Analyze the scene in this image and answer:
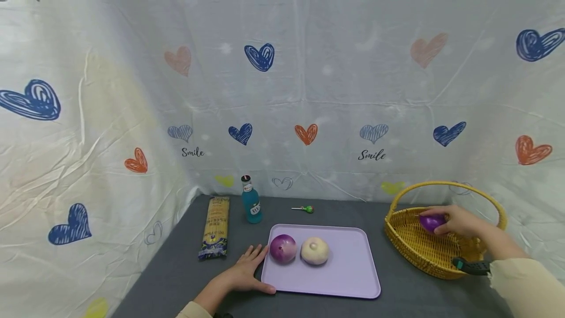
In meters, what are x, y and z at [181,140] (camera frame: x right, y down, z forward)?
(-0.358, -0.068, 0.722)

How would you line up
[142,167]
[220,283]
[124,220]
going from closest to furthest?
[220,283] → [124,220] → [142,167]

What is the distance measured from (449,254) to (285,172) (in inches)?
21.40

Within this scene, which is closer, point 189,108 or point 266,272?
point 266,272

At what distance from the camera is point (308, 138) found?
0.662 m

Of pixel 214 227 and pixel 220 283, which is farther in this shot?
pixel 214 227

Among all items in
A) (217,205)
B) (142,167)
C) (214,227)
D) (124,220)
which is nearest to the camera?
(124,220)

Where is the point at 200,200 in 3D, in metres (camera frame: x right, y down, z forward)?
(-0.348, 0.192, 0.863)

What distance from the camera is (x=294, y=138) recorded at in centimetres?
66.9

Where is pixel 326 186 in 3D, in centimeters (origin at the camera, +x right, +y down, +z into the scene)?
(15.4, 11.3, 77.3)

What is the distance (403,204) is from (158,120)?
0.904 metres

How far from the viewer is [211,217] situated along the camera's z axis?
721 millimetres

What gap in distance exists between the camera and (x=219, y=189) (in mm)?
862

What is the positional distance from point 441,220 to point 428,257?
0.116 m

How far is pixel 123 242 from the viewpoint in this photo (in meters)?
0.534

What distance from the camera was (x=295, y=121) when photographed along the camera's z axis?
0.635 metres

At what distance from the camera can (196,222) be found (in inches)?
28.80

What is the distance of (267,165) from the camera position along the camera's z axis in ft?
2.463

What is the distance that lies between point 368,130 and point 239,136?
40.4cm

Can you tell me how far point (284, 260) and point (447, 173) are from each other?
59.5 centimetres

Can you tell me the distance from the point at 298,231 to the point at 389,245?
0.899 ft

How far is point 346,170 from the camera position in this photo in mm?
721

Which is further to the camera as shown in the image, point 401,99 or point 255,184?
point 255,184
